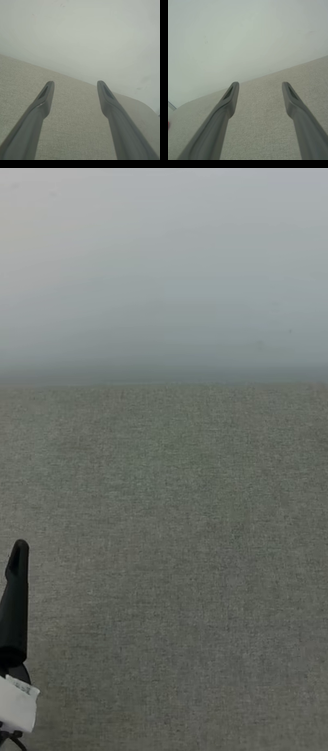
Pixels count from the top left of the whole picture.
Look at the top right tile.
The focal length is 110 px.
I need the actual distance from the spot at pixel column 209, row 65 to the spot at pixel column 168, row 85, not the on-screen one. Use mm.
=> 461 millimeters
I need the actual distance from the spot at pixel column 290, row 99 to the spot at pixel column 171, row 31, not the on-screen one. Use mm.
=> 822 millimeters
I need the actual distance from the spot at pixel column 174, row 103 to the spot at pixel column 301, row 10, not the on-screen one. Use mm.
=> 1223 millimeters
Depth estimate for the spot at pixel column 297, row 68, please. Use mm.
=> 417 millimeters
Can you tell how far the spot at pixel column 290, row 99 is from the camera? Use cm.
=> 8.2 centimeters
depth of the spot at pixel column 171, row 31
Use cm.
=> 67.2 centimeters
